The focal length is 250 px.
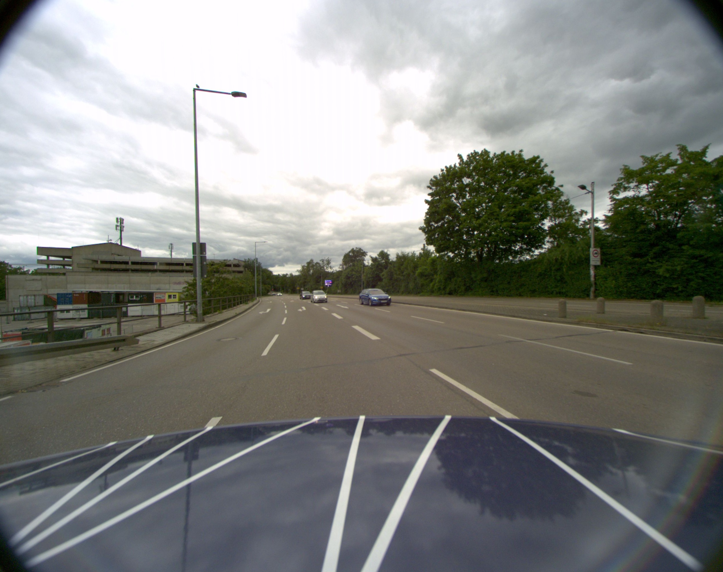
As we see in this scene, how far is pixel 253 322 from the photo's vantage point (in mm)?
14126

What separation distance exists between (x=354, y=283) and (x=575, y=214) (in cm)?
5014

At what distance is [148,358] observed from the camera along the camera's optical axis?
6.77 metres

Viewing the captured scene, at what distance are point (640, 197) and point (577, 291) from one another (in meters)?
7.40

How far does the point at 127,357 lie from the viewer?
6807mm

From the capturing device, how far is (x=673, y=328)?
7.46m

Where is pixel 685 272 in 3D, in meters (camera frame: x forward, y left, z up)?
(14.29, -18.18, 0.92)

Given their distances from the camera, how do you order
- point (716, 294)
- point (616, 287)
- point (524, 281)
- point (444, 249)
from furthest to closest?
point (444, 249) → point (524, 281) → point (616, 287) → point (716, 294)

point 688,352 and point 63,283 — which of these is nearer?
point 688,352

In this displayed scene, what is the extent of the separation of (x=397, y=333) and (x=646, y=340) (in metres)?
6.71

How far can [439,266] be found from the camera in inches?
1340

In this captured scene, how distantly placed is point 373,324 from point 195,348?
676 cm

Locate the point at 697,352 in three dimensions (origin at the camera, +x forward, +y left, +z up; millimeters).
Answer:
(5523, -7272, -1391)

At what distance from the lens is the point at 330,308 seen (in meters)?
21.6

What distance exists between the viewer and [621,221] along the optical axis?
60.3 ft

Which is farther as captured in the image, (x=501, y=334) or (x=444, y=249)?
(x=444, y=249)

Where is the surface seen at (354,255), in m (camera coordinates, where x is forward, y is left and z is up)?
(73.92, 2.52, 9.56)

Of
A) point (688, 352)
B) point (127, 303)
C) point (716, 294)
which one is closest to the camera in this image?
point (688, 352)

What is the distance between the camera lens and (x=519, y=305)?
17.8 m

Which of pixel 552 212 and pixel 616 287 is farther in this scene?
pixel 552 212

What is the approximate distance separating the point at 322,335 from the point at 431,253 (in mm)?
39509

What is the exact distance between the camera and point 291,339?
343 inches

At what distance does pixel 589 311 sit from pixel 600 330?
6.96 m
